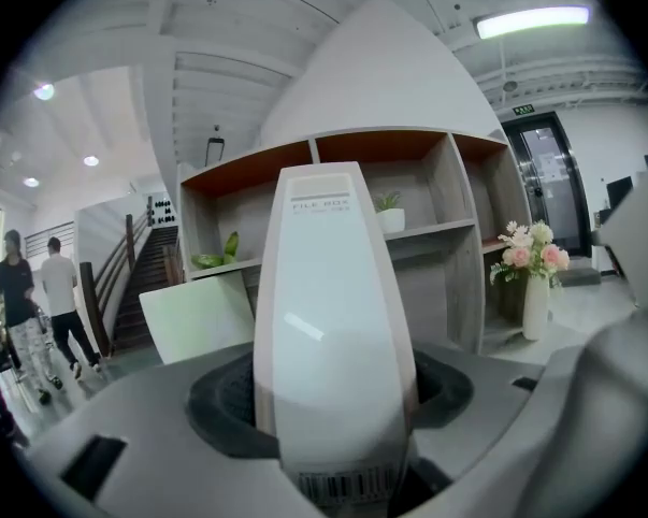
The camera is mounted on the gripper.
Tell me the distance from the camera to point (269, 131). Report lengths in millimeters. Answer: 1571mm
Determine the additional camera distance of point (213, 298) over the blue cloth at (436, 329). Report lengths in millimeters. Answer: no blue cloth in view
Find the pale box and give the pixel. Answer: (198, 315)
which is deeper point (222, 259) or point (226, 222) Answer: point (226, 222)
